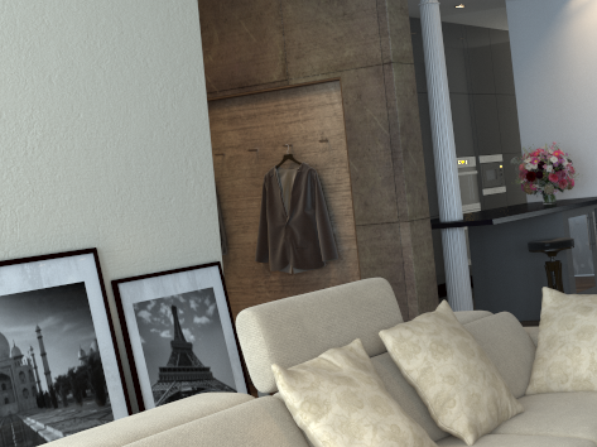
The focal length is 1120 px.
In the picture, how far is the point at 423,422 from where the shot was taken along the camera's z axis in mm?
3823

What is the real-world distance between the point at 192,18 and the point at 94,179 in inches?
41.4

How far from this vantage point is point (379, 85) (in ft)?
23.3

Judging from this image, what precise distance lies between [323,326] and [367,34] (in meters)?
3.73

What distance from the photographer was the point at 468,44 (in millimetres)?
12710

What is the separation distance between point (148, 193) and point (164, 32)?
2.58 feet

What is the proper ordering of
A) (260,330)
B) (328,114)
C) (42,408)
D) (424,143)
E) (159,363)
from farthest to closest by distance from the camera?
(424,143) > (328,114) > (159,363) > (42,408) > (260,330)

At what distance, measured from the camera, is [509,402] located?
158 inches

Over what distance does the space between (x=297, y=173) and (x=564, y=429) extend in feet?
13.0

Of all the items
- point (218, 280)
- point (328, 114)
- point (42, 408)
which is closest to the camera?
point (42, 408)

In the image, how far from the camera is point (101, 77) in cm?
505

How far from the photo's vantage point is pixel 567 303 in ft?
15.0

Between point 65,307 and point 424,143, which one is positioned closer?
point 65,307

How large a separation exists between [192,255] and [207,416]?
226 cm

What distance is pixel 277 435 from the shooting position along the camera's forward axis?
331cm

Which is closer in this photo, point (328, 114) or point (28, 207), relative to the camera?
point (28, 207)

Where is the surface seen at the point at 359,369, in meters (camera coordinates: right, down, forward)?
(0.19, 0.45, 3.54)

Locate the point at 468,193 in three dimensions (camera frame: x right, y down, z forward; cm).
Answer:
(190, -33, 1246)

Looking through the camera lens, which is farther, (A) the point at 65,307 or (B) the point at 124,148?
(B) the point at 124,148

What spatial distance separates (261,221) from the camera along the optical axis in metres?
7.77

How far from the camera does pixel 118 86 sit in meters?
5.13

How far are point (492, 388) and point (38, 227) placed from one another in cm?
199

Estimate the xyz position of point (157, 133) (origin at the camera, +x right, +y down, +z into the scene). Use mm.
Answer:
(-653, -424, 5310)
